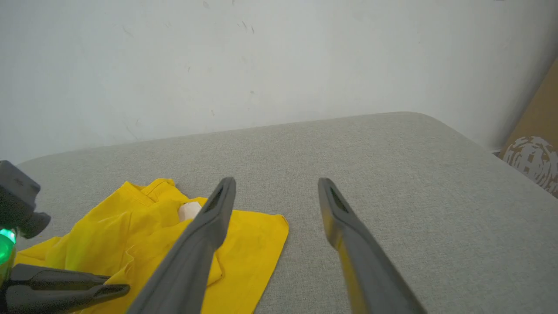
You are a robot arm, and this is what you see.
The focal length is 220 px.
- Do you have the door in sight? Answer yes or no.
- no
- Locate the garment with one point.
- 249,244
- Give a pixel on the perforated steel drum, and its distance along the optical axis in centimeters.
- I don't see the perforated steel drum anywhere in the frame.
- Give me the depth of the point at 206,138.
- Roughly 48.0 cm from the viewpoint.
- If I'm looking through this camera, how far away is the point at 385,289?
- Roughly 5.6 cm from the viewpoint.
